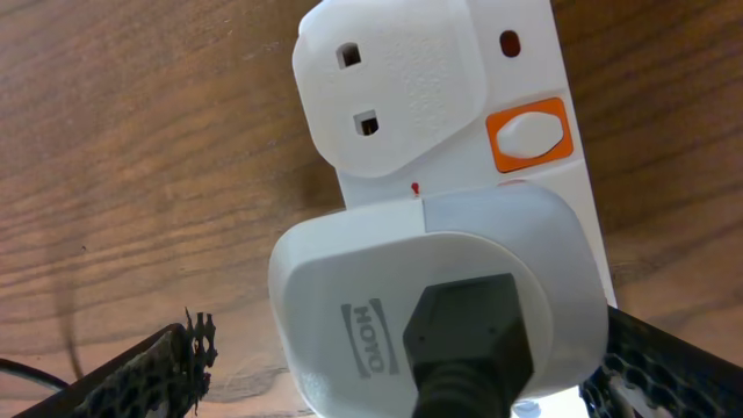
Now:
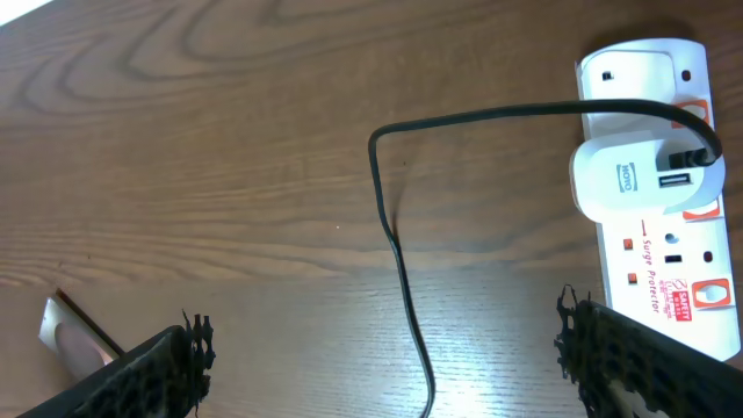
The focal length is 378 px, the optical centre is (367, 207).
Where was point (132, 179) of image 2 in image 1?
out of view
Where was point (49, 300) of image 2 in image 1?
out of view
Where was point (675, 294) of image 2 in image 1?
out of view
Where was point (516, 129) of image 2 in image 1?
[246, 174]
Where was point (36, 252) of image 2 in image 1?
out of view
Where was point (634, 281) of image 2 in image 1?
out of view
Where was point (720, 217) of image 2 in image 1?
hidden
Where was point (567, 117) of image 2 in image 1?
hidden
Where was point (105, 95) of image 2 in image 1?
out of view
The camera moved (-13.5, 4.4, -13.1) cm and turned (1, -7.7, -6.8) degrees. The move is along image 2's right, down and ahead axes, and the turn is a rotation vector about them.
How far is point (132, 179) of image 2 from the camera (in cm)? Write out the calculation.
Same point in image 1: out of view, so can't triangulate
Depth ≈ 42.8 cm
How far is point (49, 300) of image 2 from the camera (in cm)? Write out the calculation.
Same point in image 1: out of view, so can't triangulate
Depth ≈ 49.2 cm
